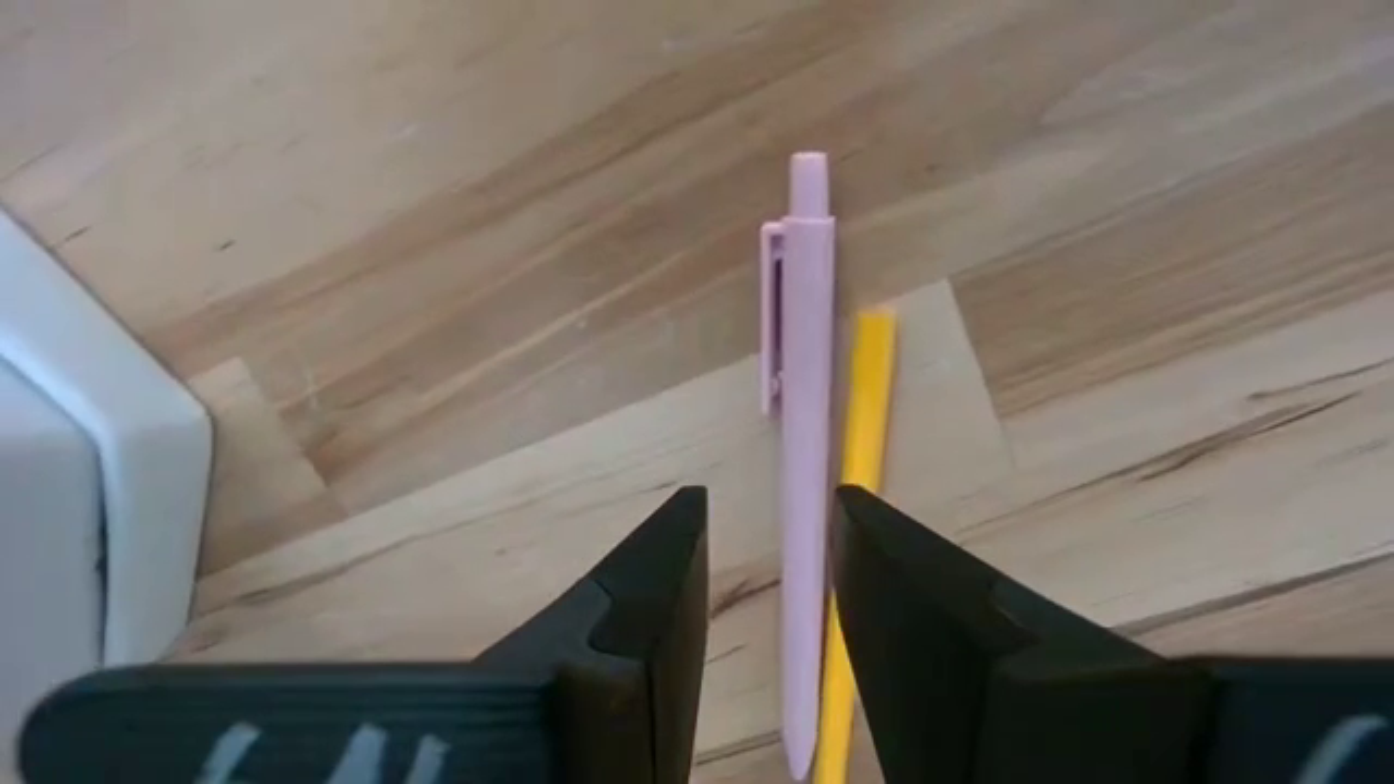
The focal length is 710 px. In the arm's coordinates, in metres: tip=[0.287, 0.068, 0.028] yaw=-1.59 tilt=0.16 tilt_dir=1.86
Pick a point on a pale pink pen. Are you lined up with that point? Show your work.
Pale pink pen: at (804, 438)
Going straight down, the gripper lands at: (788, 414)
Offset right in the image: about 0.004 m
Offset up in the image: about -0.006 m
Image right, in the arm's axes = (cos(yaw), sin(yaw)) = (cos(-1.59), sin(-1.59)) = (-0.019, -1.000)
Image up, in the arm's axes = (-sin(yaw), cos(yaw)) = (1.000, -0.019)
Move = offset right * image right + offset up * image up = 0.004 * (-0.019, -1.000) + (-0.006) * (1.000, -0.019) = (-0.006, -0.004) m
Goal = tip + move = (0.287, 0.068) + (-0.006, -0.004) = (0.281, 0.064) m
Distance to move = sqrt((-0.006)^2 + (-0.004)^2) = 0.007 m
Lined up (within 0.02 m)? 0.007 < 0.02, so yes
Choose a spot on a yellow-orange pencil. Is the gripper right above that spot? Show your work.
Yellow-orange pencil: at (867, 410)
Going straight down, the gripper lands at: (788, 414)
Offset right in the image: about 0.016 m
Offset up in the image: about 0.001 m
Image right, in the arm's axes = (cos(yaw), sin(yaw)) = (cos(-1.59), sin(-1.59)) = (-0.019, -1.000)
Image up, in the arm's axes = (-sin(yaw), cos(yaw)) = (1.000, -0.019)
Move = offset right * image right + offset up * image up = 0.016 * (-0.019, -1.000) + 0.001 * (1.000, -0.019) = (0.001, -0.016) m
Goal = tip + move = (0.287, 0.068) + (0.001, -0.016) = (0.288, 0.052) m
Distance to move = sqrt(0.001^2 + (-0.016)^2) = 0.016 m
Lined up (within 0.02 m)? 0.016 < 0.02, so yes
